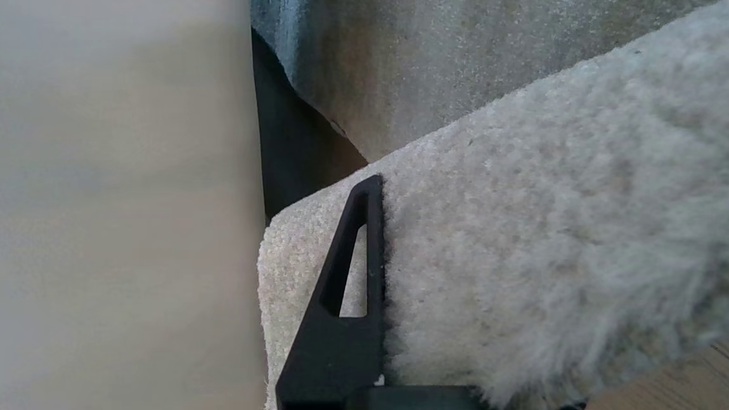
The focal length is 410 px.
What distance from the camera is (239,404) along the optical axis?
1.766 feet

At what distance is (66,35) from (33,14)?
0.041ft

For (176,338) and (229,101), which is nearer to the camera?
(229,101)

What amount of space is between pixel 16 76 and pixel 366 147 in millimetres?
266

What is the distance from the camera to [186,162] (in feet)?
0.83

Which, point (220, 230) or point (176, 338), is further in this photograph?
point (176, 338)

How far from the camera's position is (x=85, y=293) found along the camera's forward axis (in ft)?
0.89

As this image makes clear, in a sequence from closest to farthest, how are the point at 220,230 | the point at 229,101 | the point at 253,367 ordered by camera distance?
the point at 229,101, the point at 220,230, the point at 253,367

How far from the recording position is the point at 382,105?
36.1 centimetres

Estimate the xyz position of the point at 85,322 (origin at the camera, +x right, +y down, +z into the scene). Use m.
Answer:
(-0.194, 0.082, 0.288)

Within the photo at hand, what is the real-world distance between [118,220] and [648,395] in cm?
33.8

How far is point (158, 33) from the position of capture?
201mm

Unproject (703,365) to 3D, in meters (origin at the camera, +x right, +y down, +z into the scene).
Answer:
(0.179, 0.085, 0.207)

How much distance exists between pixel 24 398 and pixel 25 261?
139 millimetres

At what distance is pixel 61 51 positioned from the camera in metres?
0.18

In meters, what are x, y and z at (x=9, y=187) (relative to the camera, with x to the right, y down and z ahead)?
(-0.177, -0.009, 0.207)

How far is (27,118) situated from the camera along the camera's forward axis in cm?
19.3

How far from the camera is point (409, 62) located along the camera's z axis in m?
0.32

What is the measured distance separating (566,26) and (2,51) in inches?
10.26

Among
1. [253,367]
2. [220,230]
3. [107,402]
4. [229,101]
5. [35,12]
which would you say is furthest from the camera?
[253,367]

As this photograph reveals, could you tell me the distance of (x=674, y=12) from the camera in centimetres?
17.0

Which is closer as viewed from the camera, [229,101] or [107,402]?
[229,101]

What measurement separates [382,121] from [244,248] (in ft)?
0.53
